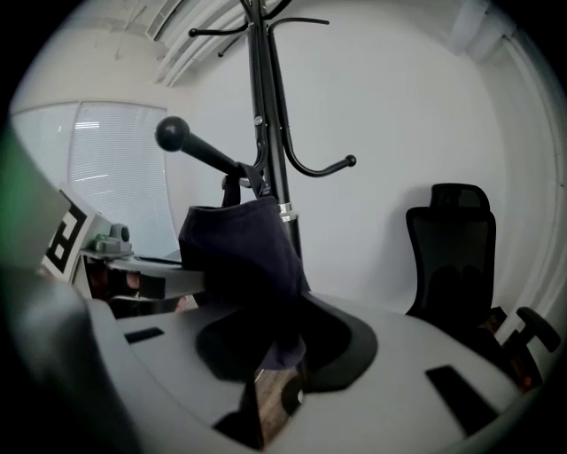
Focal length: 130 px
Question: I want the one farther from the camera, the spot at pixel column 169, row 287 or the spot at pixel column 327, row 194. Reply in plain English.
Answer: Of the spot at pixel column 169, row 287 and the spot at pixel column 327, row 194, the more distant from the viewpoint is the spot at pixel column 327, row 194.

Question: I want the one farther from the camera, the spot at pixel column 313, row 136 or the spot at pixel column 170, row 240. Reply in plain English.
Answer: Of the spot at pixel column 313, row 136 and the spot at pixel column 170, row 240, the more distant from the viewpoint is the spot at pixel column 170, row 240.

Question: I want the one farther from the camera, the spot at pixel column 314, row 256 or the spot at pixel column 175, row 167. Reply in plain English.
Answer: Of the spot at pixel column 314, row 256 and the spot at pixel column 175, row 167, the more distant from the viewpoint is the spot at pixel column 175, row 167.

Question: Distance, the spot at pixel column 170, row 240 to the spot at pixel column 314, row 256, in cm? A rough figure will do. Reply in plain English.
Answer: The estimated distance from the spot at pixel column 314, row 256 to the spot at pixel column 170, row 240 is 158 cm.

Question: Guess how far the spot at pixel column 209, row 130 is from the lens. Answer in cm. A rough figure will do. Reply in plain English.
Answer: Along the camera's viewing axis, the spot at pixel column 209, row 130 is 103 cm out.

